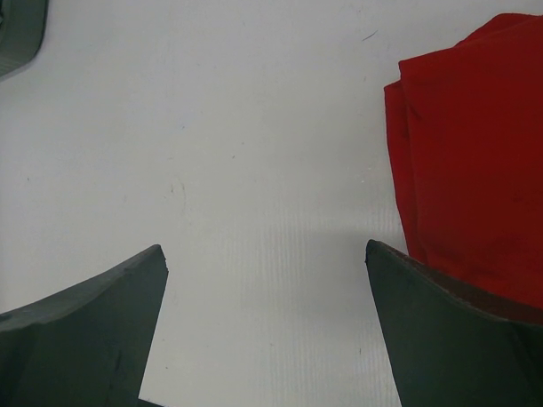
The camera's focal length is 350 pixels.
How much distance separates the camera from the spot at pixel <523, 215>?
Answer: It's roughly 204mm from the lens.
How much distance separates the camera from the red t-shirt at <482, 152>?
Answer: It's roughly 218mm from the lens.
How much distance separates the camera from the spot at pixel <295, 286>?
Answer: It's roughly 298mm from the lens.
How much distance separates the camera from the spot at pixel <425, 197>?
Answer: It's roughly 232mm from the lens.
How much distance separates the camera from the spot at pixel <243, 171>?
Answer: It's roughly 334mm from the lens.
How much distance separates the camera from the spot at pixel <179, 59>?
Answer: It's roughly 390mm from the lens.
